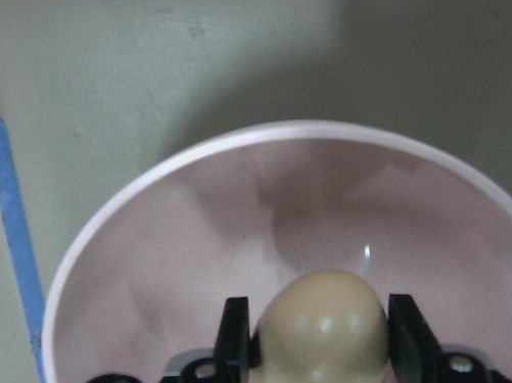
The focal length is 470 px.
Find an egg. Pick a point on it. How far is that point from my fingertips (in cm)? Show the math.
Where the fingertips would meet: pixel (317, 324), depth ~ 16.0 cm
Egg: pixel (322, 331), depth ~ 13.9 cm
Ahead = object depth - fingertip depth = 13.9 - 16.0 = -2.1 cm
Right of the fingertips ~ 0.0 cm
Down from the fingertips ~ -0.6 cm
Distance = sqrt(ahead**2 + right**2 + down**2) = sqrt((-2.1)**2 + 0.0**2 + (-0.6)**2) = 2.2 cm
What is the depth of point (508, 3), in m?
0.173
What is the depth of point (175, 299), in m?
0.185
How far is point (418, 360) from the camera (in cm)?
12.1
